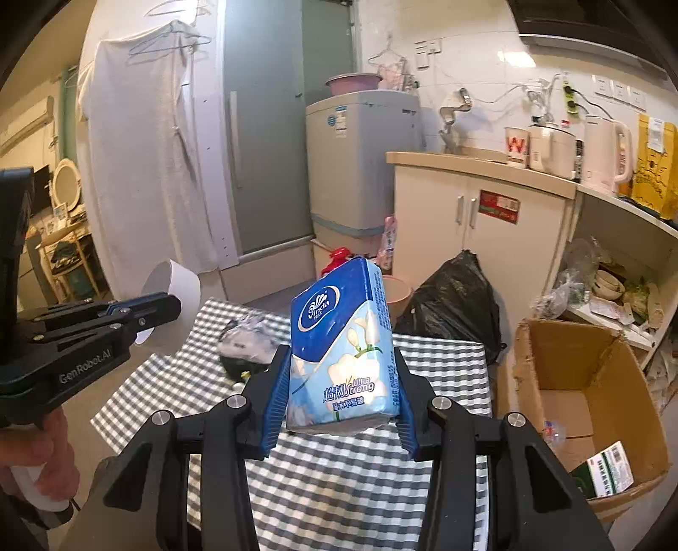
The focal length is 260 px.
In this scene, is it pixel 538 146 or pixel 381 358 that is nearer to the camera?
pixel 381 358

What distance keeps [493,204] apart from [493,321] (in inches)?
14.41

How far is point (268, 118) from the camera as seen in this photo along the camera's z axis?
1.14 m

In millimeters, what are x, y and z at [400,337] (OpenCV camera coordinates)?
(107, 91, 439)

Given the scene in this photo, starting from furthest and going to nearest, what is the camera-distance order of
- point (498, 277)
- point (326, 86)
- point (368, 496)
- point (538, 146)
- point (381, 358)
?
point (326, 86)
point (498, 277)
point (538, 146)
point (368, 496)
point (381, 358)

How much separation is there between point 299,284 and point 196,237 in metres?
0.73

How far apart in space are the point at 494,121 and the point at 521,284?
0.78 metres

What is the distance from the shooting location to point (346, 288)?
11.6 cm

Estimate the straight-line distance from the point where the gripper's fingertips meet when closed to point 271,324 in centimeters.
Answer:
38.3

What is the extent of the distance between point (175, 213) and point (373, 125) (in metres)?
0.96

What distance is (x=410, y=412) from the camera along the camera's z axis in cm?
7.5

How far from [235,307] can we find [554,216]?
0.86 metres

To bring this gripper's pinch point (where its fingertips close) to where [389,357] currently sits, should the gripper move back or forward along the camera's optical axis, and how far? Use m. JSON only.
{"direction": "back", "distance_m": 0.035}

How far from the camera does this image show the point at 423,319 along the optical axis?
86.7 cm

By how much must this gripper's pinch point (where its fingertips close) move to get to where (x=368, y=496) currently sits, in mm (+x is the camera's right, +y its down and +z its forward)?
(30, 192, 85)

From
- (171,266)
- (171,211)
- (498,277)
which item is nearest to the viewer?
(171,266)

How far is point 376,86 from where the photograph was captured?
1.09 metres

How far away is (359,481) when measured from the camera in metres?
0.23

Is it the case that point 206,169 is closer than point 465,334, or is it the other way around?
point 465,334

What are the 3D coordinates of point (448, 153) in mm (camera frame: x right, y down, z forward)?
(522, -623, 1053)

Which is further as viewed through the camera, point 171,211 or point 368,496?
point 171,211

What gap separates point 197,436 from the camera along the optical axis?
0.06 meters

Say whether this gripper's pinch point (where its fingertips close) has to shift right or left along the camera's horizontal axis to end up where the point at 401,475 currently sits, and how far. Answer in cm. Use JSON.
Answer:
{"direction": "right", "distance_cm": 6.9}

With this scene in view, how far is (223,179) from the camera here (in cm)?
114.4

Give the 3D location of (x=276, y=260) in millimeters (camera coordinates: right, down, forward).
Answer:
(-366, -143, 1509)

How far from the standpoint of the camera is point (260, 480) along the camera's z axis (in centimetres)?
23.0

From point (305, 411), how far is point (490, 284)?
0.79 metres
